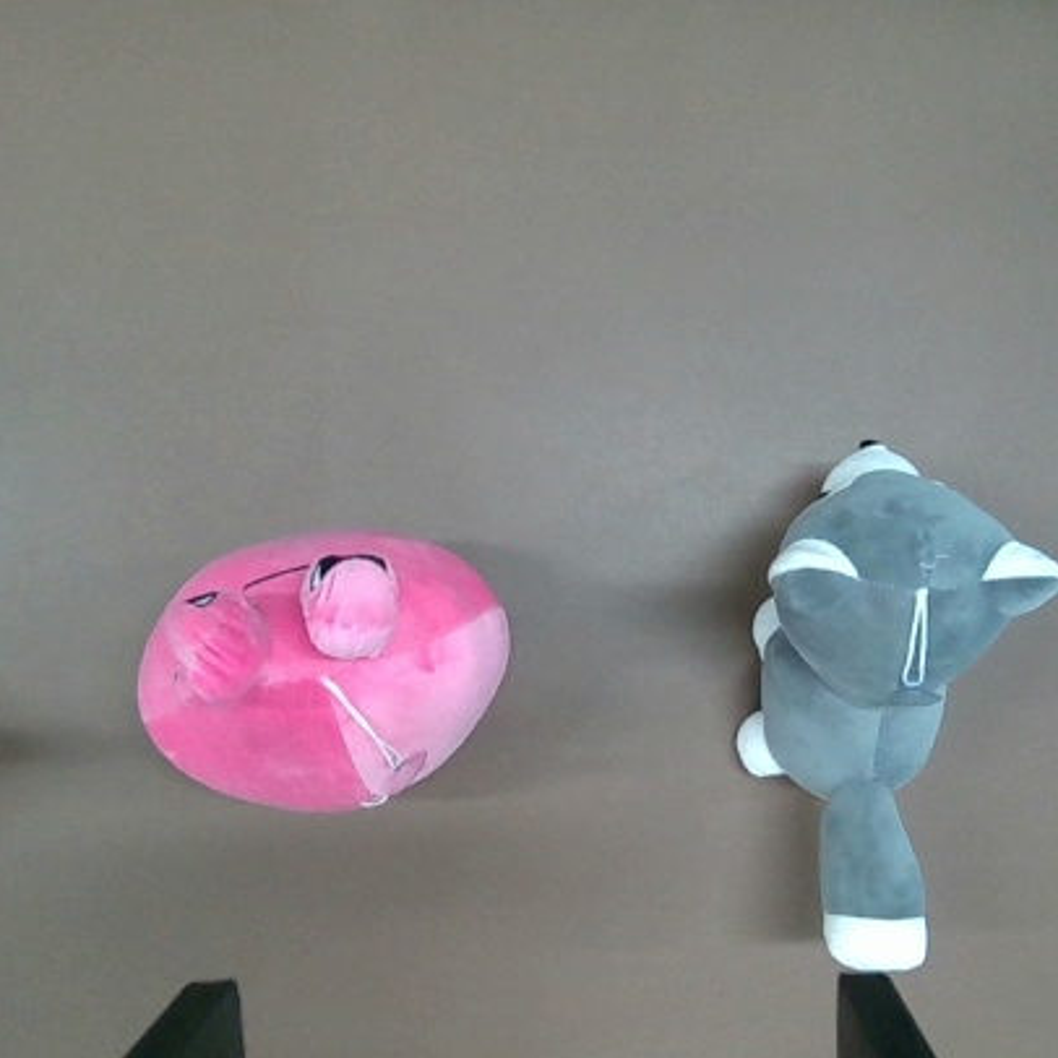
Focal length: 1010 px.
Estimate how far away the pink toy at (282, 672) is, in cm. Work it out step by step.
True size ~ 17.6 cm
Endpoints: (139, 672), (504, 672)
Size in the image = 504 - 139 = 365 px
Depth = focal length * true size / size in the image = 1010 * 17.6 / 365 = 48.7 cm
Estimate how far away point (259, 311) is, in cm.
59.6
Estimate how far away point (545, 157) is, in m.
0.599
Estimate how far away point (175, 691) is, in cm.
45.5
